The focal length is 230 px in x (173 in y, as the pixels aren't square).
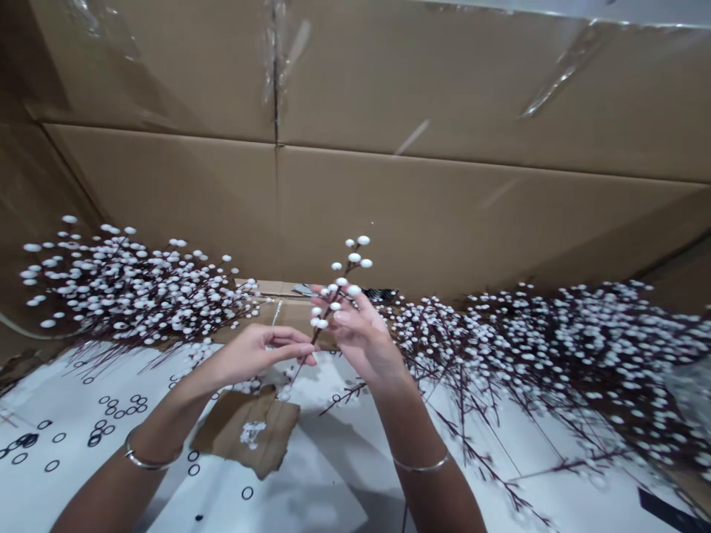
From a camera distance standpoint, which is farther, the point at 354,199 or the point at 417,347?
the point at 417,347

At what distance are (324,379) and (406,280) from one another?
330mm

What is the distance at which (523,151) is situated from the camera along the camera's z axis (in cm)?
38.1

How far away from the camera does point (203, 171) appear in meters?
0.36

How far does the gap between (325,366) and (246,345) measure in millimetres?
269

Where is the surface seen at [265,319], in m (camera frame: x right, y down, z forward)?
(-0.211, 0.165, 0.519)

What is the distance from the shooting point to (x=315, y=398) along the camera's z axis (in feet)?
1.29

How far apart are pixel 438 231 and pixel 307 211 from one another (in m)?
0.26

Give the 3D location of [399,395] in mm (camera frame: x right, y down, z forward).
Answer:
(45, 180, 247)

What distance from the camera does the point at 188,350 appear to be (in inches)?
16.15

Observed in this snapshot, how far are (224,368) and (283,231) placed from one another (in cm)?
32.5

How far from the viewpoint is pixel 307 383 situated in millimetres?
413

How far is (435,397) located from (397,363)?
0.968ft

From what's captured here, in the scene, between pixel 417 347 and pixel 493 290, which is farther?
pixel 493 290

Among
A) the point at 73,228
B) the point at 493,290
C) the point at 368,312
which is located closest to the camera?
the point at 368,312

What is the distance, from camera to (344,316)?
0.23 meters

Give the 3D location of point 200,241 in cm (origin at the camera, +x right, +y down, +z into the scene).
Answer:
(-32.0, -6.9, 44.4)

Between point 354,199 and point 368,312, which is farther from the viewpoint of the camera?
point 354,199

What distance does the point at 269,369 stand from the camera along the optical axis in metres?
0.41

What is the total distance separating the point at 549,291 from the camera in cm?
63.8

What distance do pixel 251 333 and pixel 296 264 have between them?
0.28 metres

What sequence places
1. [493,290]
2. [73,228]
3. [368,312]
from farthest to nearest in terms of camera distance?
[493,290] → [73,228] → [368,312]

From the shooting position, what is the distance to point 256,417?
0.33 m
